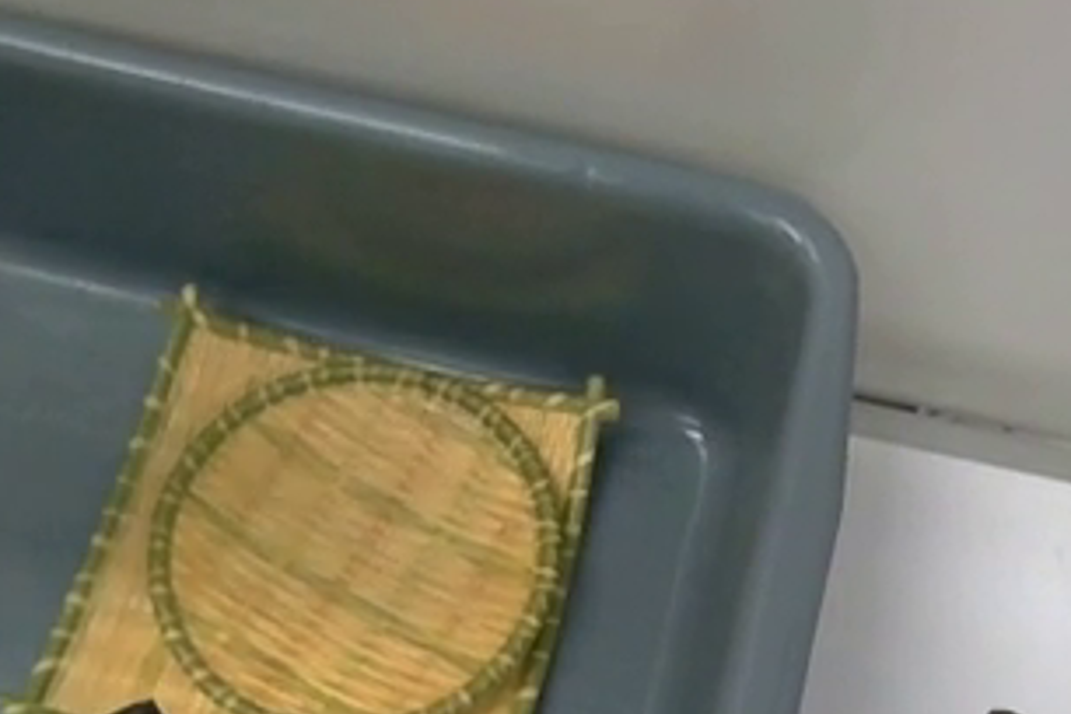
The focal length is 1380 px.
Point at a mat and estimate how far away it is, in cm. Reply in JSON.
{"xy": [330, 568], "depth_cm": 59.4}
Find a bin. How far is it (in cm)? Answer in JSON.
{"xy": [820, 306], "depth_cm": 51.8}
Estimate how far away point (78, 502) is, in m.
0.624
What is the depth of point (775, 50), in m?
0.480
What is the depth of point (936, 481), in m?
0.657
